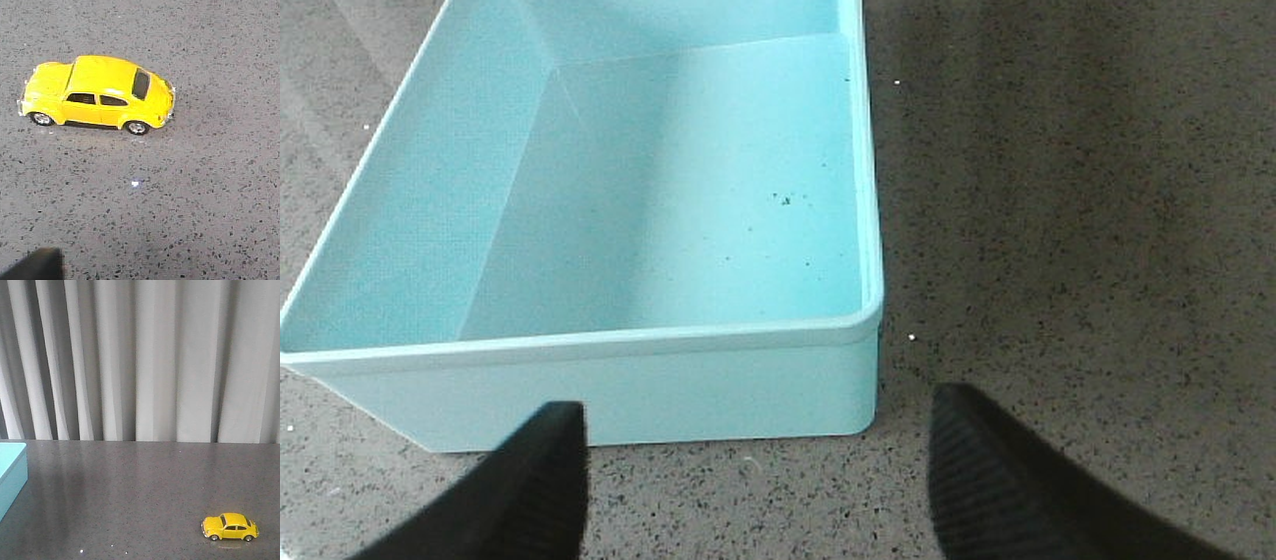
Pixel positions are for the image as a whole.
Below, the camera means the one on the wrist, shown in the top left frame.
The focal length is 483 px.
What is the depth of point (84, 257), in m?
0.299
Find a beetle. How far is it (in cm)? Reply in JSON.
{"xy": [96, 94], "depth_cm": 32.6}
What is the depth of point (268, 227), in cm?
31.3
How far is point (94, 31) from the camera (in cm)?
40.5
